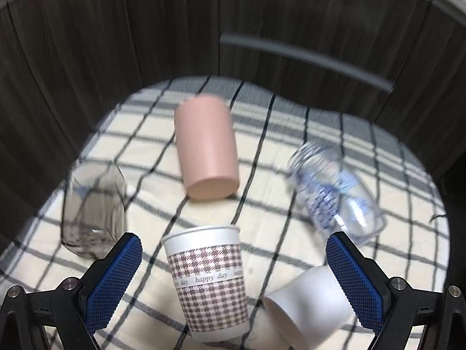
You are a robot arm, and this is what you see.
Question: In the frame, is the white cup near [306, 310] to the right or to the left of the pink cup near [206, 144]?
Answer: Right.

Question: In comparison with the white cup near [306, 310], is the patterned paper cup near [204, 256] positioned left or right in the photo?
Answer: Left.

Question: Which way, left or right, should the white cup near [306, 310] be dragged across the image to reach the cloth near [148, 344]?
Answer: Left.

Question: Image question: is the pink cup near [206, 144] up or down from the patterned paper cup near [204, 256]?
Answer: Up.

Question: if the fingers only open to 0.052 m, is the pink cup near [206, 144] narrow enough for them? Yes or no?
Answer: No.

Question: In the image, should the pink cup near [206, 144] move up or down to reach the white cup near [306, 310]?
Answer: Down.

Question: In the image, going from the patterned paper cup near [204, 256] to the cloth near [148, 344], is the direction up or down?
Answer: Down.

